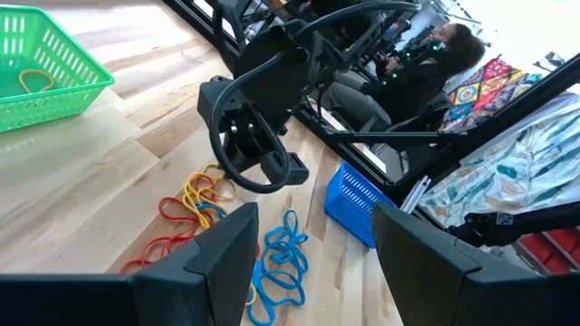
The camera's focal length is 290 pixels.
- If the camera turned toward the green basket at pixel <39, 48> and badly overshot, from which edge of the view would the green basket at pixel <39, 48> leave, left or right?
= right
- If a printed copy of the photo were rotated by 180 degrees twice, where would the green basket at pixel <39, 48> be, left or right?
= left
